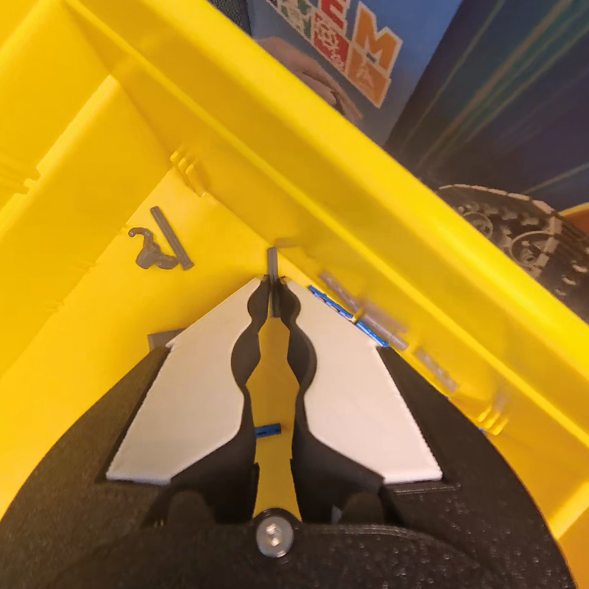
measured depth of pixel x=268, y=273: 15 centimeters
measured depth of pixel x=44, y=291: 14 centimeters
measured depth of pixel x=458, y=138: 8 centimeters
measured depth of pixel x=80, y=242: 14 centimeters
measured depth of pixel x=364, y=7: 7 centimeters
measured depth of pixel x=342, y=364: 9 centimeters
